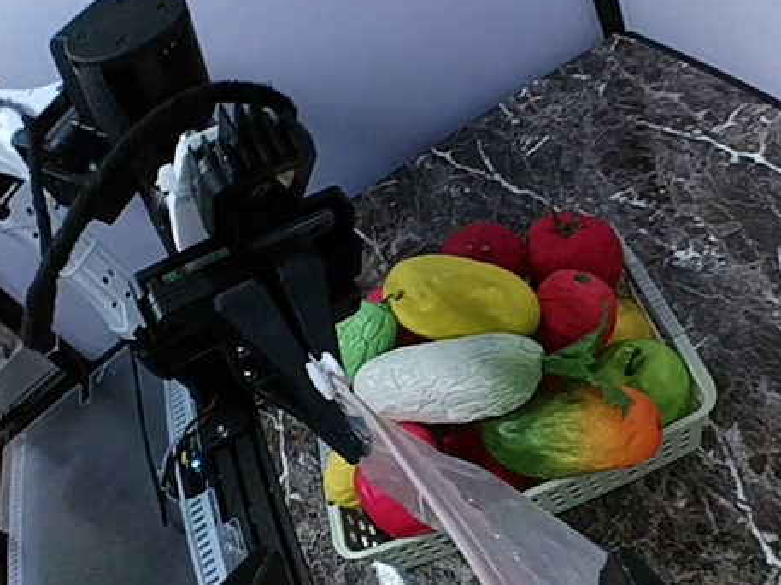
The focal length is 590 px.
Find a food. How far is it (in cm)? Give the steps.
Position in the image: (445, 296)
Edges: (387, 297), (535, 297)
Apparent size = 535 - 387 = 148 px
Actual size ≈ 10.0 cm
Depth = focal length · actual size / apparent size = 590 · 10.0 / 148 = 39.9 cm
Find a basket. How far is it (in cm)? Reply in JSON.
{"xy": [358, 541], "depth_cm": 40.6}
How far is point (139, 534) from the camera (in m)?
0.57
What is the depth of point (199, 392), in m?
0.66
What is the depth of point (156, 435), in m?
0.66
